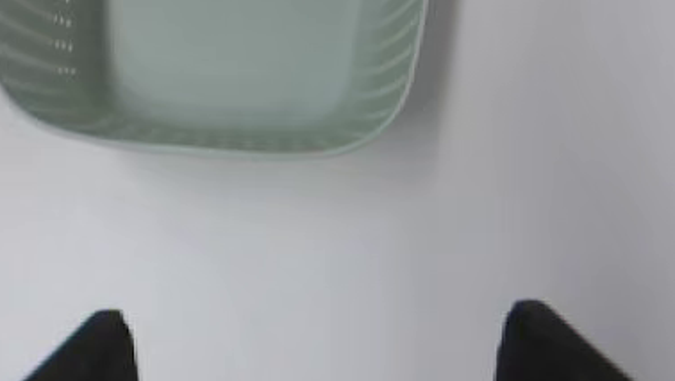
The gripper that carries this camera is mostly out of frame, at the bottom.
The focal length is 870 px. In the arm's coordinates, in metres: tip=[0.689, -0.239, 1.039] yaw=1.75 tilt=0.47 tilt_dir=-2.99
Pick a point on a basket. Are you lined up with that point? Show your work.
Basket: pixel (386, 65)
Spot straight below the gripper: (298, 279)
Error right in the image ≈ 0.034 m
Error up in the image ≈ 0.084 m
Image right, in the arm's axes = (cos(yaw), sin(yaw)) = (cos(1.75), sin(1.75)) = (-0.178, 0.984)
Image up, in the arm's axes = (-sin(yaw), cos(yaw)) = (-0.984, -0.178)
Move = error right * image right + error up * image up = 0.034 * (-0.178, 0.984) + 0.084 * (-0.984, -0.178) = (-0.089, 0.019) m
Target = tip + move = (0.689, -0.239) + (-0.089, 0.019) = (0.600, -0.220) m
Distance to move = sqrt((-0.089)^2 + 0.019^2) = 0.091 m
Lined up (within 0.02 m)? 0.091 >= 0.02, so no
